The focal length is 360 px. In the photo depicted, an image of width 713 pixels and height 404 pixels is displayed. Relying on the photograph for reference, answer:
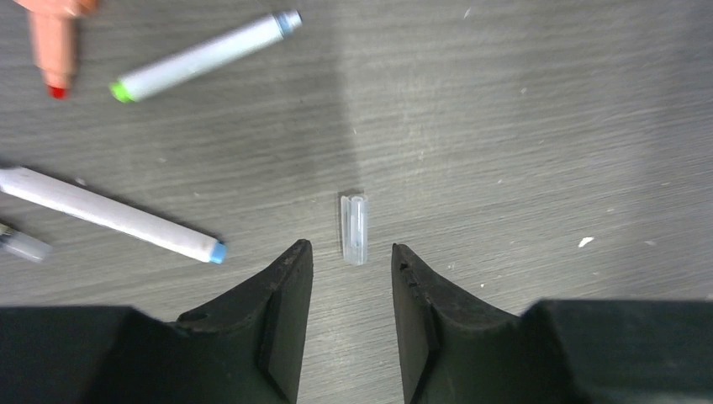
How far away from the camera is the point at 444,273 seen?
24.0cm

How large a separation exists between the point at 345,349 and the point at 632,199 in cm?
22.8

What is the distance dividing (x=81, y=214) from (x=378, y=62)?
0.151 meters

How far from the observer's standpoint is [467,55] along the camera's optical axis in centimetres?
18.2

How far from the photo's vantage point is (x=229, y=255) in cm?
19.7

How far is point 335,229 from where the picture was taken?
0.676 ft

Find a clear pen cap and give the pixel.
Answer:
[355, 230]

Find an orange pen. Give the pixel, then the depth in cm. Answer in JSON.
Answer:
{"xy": [51, 42], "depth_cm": 13.1}

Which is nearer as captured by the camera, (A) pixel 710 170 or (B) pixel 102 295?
(B) pixel 102 295

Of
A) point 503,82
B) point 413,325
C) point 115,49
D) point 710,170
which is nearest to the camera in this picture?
point 413,325

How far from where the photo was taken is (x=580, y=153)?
0.225m

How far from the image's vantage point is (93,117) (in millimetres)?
154

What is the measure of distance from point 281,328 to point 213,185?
115 millimetres

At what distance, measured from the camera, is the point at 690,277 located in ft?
1.023

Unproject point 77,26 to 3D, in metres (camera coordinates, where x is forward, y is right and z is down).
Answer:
(0.140, -0.108, -0.069)

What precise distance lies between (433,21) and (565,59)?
81 mm

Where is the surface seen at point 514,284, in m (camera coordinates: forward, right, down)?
(0.261, 0.114, 0.057)

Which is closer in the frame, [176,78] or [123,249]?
[176,78]

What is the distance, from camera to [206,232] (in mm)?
188
